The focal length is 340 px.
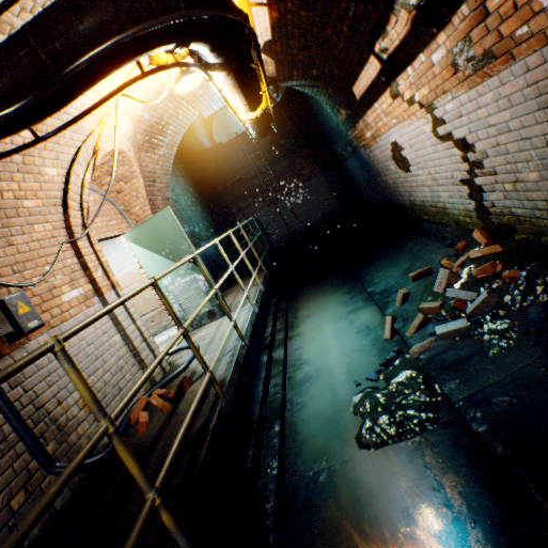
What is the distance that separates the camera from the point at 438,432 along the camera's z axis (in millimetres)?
2968

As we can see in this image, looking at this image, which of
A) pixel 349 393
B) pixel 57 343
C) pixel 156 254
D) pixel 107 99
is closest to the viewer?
pixel 57 343

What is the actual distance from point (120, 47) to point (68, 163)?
2710 millimetres

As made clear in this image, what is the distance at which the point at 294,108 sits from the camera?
11395mm

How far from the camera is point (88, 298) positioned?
408cm

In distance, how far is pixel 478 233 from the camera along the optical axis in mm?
4194

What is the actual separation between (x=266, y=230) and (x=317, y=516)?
10.4 m

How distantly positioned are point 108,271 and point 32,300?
3.82 ft

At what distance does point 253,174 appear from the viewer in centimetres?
1208

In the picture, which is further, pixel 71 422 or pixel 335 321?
pixel 335 321

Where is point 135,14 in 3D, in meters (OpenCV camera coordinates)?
(-0.84, -1.58, 1.92)

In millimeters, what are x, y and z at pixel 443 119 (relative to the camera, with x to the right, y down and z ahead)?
(1775, -1642, 3628)

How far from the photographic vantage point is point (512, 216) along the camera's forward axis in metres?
3.55

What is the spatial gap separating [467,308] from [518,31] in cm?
250

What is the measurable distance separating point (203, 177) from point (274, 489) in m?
10.7

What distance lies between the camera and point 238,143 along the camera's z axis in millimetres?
11846

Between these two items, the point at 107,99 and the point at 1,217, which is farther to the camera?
the point at 1,217

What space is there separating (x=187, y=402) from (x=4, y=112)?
2814 mm

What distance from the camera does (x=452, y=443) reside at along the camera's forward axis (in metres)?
2.81

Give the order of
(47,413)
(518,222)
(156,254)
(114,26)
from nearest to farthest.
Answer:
(114,26), (47,413), (518,222), (156,254)

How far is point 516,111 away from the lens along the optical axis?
2671mm

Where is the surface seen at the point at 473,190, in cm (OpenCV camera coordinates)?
(222, -95, 392)

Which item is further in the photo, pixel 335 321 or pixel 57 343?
pixel 335 321
